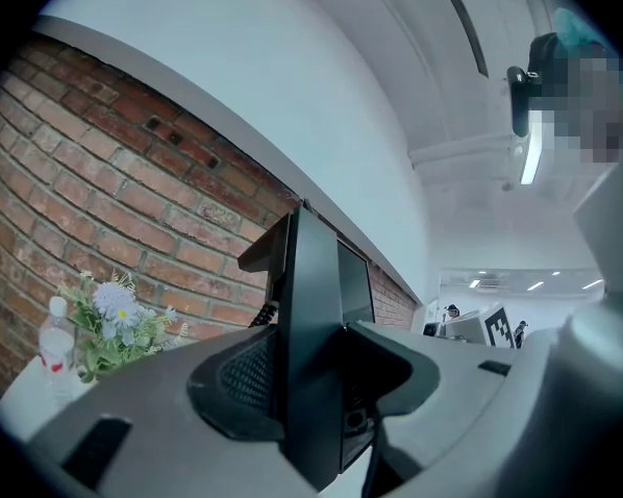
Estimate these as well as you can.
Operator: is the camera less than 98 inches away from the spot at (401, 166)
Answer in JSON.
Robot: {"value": true}
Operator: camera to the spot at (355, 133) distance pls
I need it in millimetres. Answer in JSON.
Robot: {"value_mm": 603}
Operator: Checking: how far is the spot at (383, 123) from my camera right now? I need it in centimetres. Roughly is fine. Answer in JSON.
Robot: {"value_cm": 93}
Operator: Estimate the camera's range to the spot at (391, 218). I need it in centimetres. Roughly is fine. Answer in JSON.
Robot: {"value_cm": 86}
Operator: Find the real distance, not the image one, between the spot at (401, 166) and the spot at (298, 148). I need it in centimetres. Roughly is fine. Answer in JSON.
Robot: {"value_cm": 121}
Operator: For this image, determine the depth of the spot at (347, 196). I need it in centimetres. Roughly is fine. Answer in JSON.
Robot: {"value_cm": 53}
